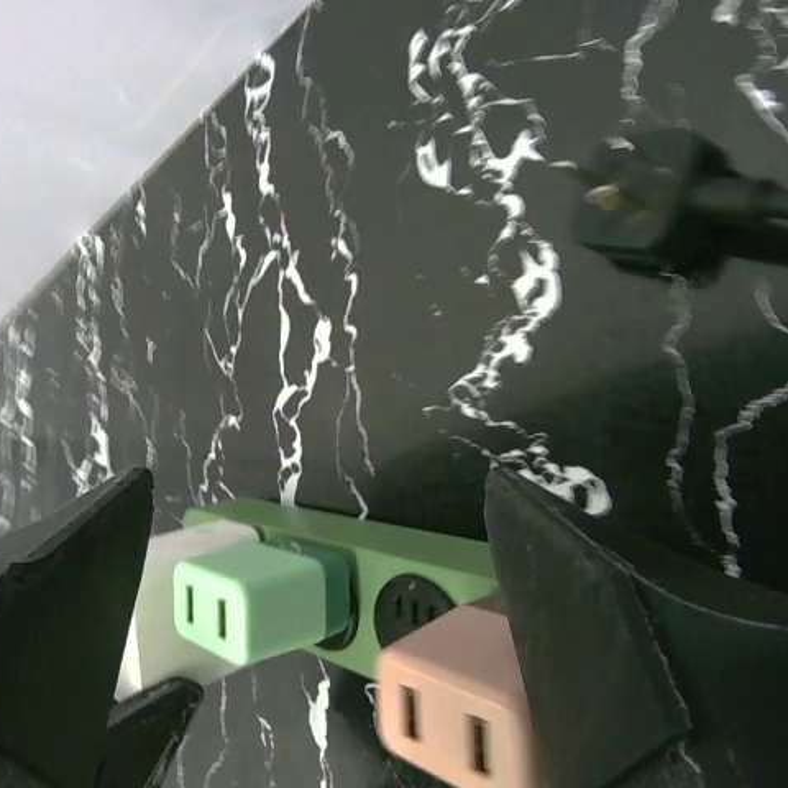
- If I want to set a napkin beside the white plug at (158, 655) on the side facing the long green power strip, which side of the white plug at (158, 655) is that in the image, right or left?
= right
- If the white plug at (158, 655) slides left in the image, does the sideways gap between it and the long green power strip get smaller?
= no
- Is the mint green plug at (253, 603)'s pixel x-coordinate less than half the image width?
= yes
